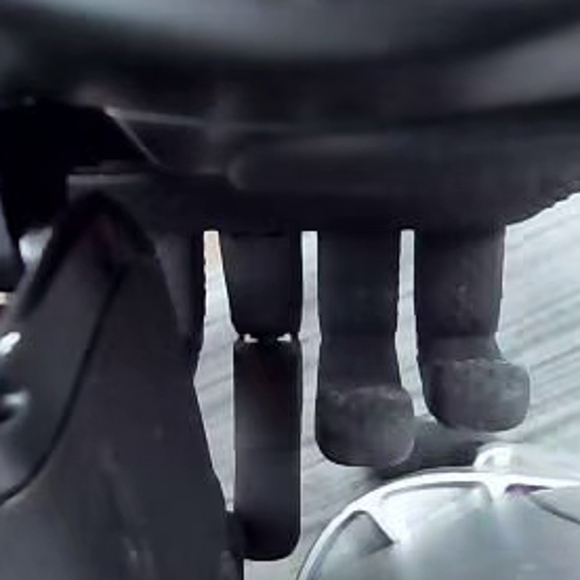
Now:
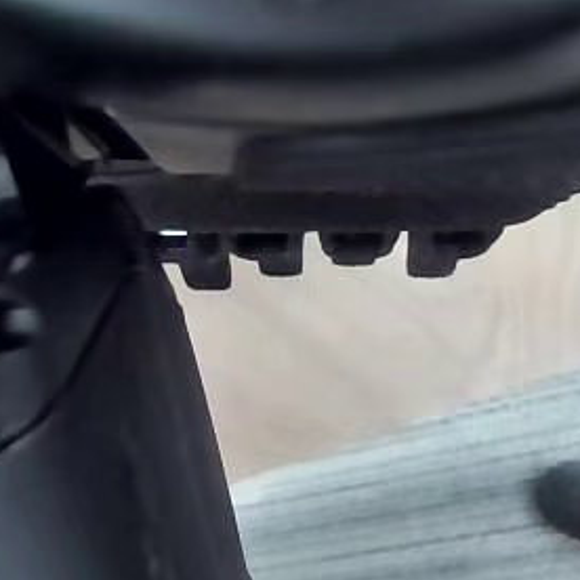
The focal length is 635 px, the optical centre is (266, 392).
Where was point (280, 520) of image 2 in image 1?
hidden
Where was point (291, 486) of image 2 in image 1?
hidden
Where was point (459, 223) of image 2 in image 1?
on the gripper
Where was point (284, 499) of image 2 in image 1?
hidden
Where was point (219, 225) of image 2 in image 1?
on the gripper
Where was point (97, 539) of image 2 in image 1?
on the gripper
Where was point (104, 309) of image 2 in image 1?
on the gripper
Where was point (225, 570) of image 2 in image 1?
on the gripper
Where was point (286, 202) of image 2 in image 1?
on the gripper
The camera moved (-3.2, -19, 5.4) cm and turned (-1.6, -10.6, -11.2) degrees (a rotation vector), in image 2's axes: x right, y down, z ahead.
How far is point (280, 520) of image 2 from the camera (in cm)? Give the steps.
Same point in image 1: hidden, so can't triangulate
Depth ~ 64.1 cm
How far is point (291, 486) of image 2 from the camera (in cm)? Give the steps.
Same point in image 1: hidden, so can't triangulate
Depth ~ 64.5 cm
